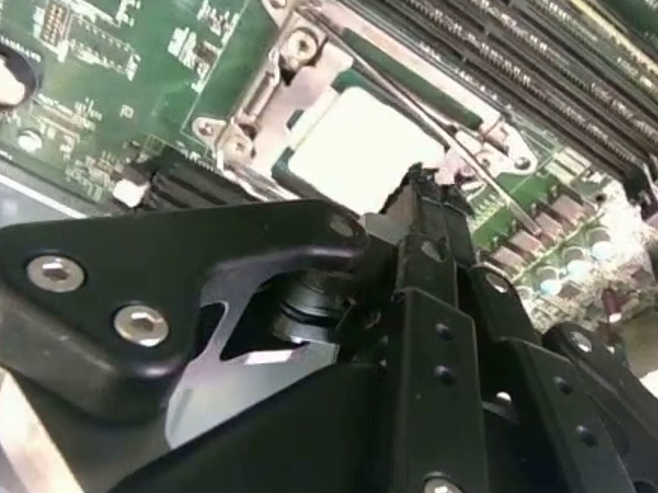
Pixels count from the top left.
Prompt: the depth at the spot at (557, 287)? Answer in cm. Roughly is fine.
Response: It's roughly 23cm from the lens.

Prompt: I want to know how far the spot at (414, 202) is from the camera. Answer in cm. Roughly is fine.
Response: 14cm, roughly.

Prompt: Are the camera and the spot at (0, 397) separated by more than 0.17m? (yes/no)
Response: no

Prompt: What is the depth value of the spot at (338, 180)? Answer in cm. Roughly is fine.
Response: Approximately 21cm.

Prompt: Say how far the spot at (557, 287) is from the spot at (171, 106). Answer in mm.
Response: 156mm or so.

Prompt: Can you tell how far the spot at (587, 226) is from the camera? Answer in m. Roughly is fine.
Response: Roughly 0.21m from the viewpoint.

